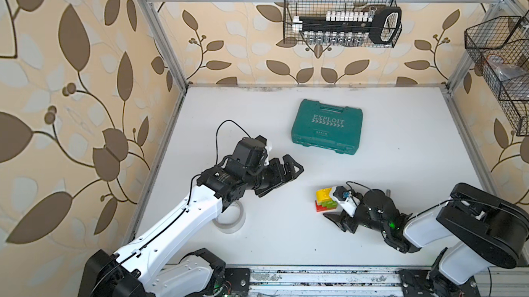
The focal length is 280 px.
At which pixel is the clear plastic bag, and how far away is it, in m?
(518, 82), 0.712 m
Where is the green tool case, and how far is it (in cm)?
(339, 129), 103.2 cm
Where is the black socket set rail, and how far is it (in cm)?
(381, 24), 85.2 cm
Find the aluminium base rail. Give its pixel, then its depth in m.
(270, 286), 0.764 m
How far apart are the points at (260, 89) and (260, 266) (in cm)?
69.4
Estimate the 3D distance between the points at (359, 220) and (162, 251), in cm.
51.2
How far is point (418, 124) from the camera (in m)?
1.10
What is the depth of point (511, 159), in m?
0.93
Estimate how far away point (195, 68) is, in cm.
120.1
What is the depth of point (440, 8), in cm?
98.0
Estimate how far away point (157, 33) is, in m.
1.03
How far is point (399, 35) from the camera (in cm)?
86.2
